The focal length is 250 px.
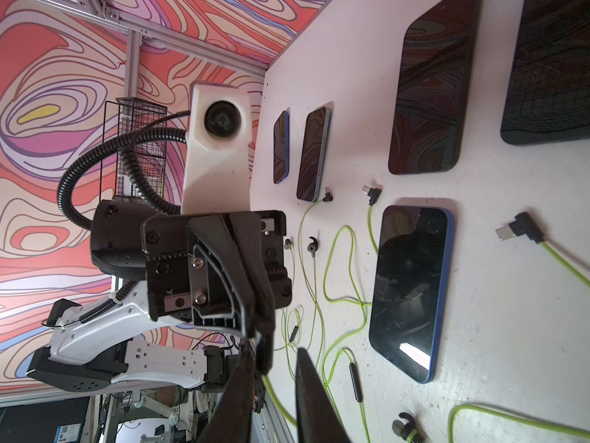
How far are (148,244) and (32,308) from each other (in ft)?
2.79

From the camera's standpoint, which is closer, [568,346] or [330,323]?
[568,346]

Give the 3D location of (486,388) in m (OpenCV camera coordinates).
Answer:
(0.141, 0.116, 0.198)

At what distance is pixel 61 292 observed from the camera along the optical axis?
0.67 meters

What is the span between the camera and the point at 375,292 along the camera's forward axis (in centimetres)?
29.3

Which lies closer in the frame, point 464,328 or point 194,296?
point 194,296

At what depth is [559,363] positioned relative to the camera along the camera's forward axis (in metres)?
0.17

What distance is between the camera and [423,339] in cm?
23.8

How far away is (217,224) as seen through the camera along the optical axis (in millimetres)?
144

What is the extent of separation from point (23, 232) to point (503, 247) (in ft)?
3.19

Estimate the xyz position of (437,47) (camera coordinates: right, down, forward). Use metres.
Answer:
(0.136, -0.156, 0.250)

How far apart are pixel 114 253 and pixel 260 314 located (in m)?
0.17

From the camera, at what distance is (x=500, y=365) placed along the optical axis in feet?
0.63

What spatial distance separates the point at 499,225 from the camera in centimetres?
20.1

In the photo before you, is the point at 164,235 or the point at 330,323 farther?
the point at 330,323

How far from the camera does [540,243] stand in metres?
0.18

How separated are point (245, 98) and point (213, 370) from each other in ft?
1.92

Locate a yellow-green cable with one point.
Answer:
(281,408)
